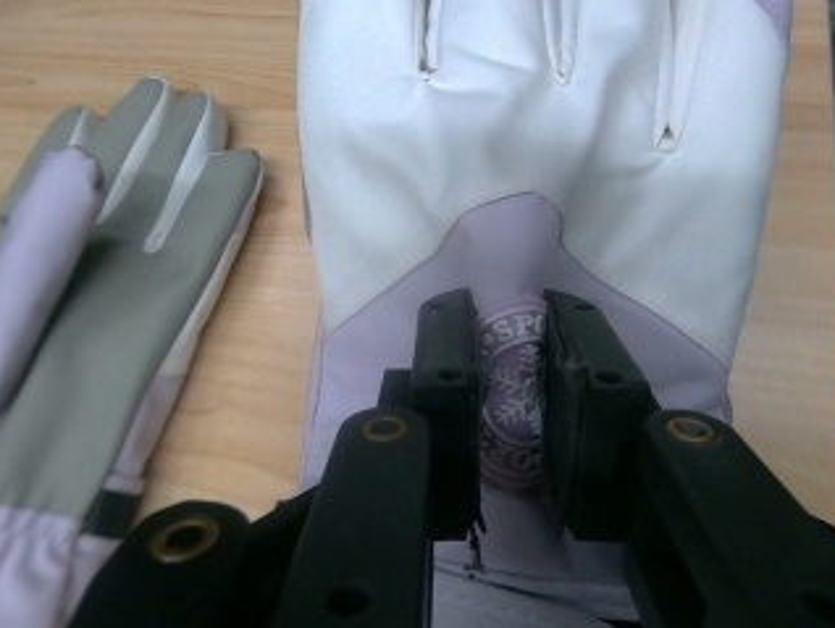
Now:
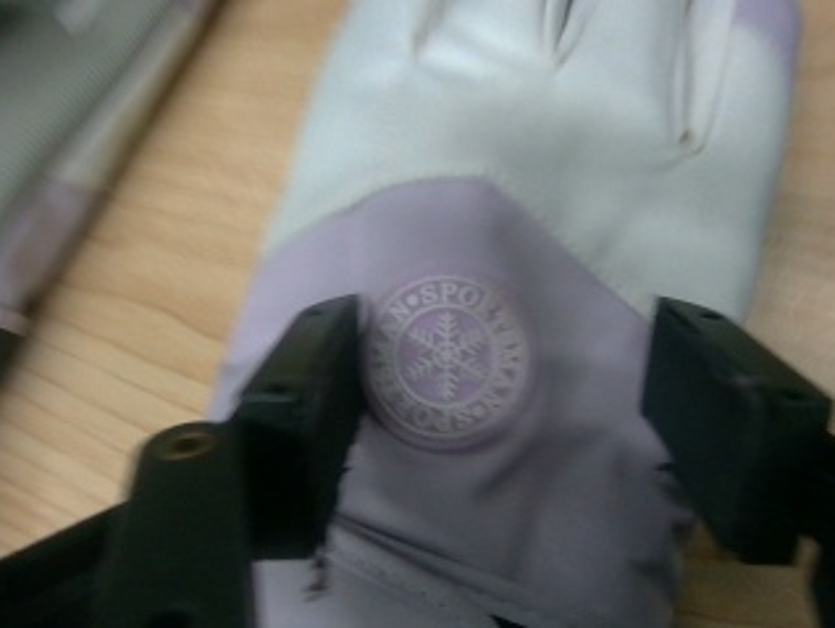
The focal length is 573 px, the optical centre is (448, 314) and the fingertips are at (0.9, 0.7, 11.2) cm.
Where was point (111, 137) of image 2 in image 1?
[193, 332]
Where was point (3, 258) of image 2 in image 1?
[130, 439]
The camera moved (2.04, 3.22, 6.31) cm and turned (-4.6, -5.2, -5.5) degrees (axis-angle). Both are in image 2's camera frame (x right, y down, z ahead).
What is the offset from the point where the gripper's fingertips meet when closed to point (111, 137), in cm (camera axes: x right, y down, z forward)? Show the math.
Same point in image 1: (193, 332)
Lens distortion: small
Corrected for the turn = (193, 332) rotated by (4.6, 5.2, 5.5) degrees = (254, 265)
Parallax in x = 254 - 111 = 143 px
Pixels from centre = 254 - 448 = -194 px
Depth = (focal length * move right - pixels from centre * move ahead) / parallax = (573 * 2.04 - (-194) * 6.31) / 143 = (1168.92 - (-1224.14)) / 143 = 2393.06 / 143 = 16.7 cm
Right of the camera = (x - centre x) * depth / focal length = (111 - 448) * 16.7 / 573 = -9.8 cm
Down from the camera = (y - centre y) * depth / focal length = (137 - 314) * 16.7 / 573 = -5.2 cm
Offset = (right, down, depth) - fingertips = (-9.8, -5.2, 16.7) - (0.9, 0.7, 11.2) = (-10.7, -5.9, 5.5) cm
Between the fingers? no
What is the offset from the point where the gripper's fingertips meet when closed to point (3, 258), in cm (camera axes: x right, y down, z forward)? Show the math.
Same point in image 1: (130, 439)
Lens distortion: small
Corrected for the turn = (130, 439) rotated by (4.6, 5.2, 5.5) degrees = (190, 360)
Parallax in x = 190 - 3 = 187 px
Pixels from centre = 190 - 448 = -258 px
Depth = (focal length * move right - pixels from centre * move ahead) / parallax = (573 * 2.04 - (-258) * 6.31) / 187 = (1168.92 - (-1627.98)) / 187 = 2796.9 / 187 = 15.0 cm
Right of the camera ~ -11.8 cm
Down from the camera ~ -1.5 cm
Offset = (right, down, depth) - fingertips = (-11.8, -1.5, 15.0) - (0.9, 0.7, 11.2) = (-12.7, -2.2, 3.8) cm
Between the fingers? no
